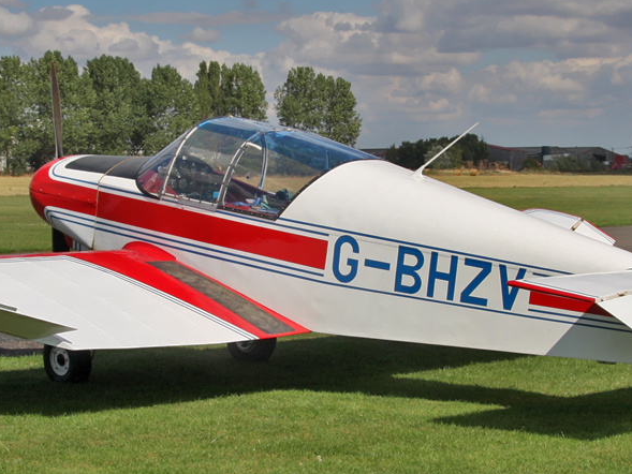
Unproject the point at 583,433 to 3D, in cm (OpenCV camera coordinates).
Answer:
(178, 132, 671)

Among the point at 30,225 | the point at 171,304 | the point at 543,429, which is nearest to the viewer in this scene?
the point at 543,429

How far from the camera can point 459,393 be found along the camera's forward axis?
8232 millimetres

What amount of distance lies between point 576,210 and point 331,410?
32831 millimetres

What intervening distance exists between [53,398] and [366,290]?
2.71 meters

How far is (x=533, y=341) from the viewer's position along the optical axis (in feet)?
23.0

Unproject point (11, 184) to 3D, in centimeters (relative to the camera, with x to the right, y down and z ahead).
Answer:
(-2103, -359, 6806)

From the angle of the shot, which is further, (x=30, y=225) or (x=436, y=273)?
(x=30, y=225)

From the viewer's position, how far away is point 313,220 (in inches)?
321

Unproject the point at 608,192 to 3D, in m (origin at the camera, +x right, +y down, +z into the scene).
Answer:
(16.59, -2.51, 57.29)

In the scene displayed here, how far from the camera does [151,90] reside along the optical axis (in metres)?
75.2

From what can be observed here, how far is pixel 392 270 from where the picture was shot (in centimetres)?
768

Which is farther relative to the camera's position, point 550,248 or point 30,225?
point 30,225

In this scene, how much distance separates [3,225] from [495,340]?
25.6m

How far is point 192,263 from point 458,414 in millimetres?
3005

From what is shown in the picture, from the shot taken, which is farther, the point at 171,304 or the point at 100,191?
the point at 100,191

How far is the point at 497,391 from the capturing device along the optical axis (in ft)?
27.1

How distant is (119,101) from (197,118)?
7282mm

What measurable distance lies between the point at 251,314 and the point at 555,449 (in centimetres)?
295

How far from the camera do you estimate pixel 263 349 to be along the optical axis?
1005 cm

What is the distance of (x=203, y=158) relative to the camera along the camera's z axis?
30.0 feet

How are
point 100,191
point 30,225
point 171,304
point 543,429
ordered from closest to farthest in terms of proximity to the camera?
point 543,429 → point 171,304 → point 100,191 → point 30,225

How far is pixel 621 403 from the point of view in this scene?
772cm
